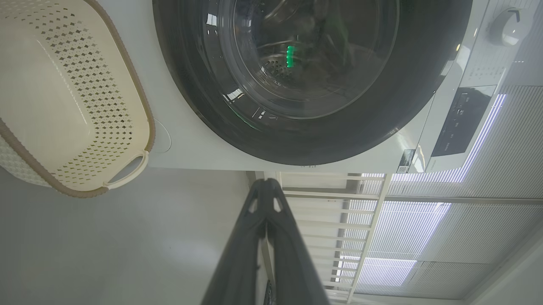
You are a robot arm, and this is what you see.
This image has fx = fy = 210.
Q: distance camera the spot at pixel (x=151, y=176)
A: 23.4 inches.
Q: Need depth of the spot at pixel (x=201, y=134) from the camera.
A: 18.2 inches.
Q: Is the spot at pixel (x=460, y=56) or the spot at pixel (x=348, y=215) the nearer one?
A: The spot at pixel (x=460, y=56).
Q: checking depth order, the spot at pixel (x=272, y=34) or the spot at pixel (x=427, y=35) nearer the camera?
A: The spot at pixel (x=427, y=35).
